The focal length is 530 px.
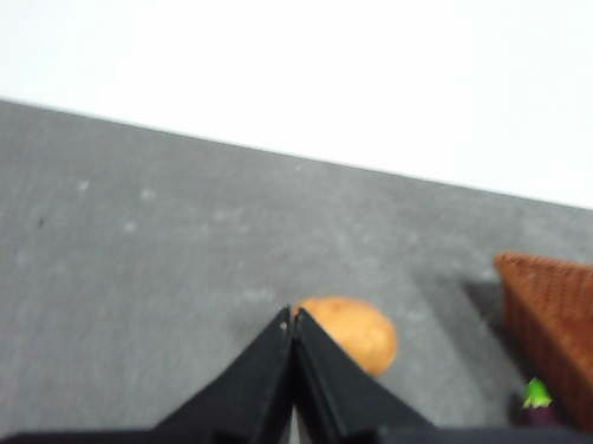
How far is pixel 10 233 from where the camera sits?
45.2cm

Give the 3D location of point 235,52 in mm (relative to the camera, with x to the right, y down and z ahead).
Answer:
(-80, -223, 704)

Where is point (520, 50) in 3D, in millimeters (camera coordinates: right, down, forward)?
(334, -257, 805)

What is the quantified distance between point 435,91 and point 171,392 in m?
0.617

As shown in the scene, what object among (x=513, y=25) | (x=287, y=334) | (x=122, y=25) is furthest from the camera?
(x=513, y=25)

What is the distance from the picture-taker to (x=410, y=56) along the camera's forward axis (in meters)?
0.767

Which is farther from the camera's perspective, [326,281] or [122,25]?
[122,25]

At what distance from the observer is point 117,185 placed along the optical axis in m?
0.574

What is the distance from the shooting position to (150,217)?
0.539m

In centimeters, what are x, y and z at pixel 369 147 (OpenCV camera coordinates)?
(11.3, -11.7, 83.1)

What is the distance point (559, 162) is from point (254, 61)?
57.4 cm

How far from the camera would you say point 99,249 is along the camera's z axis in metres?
0.470

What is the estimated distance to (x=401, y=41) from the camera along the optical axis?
75.2cm

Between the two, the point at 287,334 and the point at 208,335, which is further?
the point at 208,335

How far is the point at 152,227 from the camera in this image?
1.724 feet

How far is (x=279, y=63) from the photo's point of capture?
0.726 meters

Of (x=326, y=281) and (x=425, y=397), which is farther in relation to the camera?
(x=326, y=281)

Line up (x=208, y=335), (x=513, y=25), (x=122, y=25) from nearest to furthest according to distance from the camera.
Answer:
1. (x=208, y=335)
2. (x=122, y=25)
3. (x=513, y=25)

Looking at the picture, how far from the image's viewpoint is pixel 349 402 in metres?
0.087

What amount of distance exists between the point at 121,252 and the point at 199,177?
0.643ft

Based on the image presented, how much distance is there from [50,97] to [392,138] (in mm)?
487

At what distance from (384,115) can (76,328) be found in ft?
1.856

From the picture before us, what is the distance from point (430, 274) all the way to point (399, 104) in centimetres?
30.3
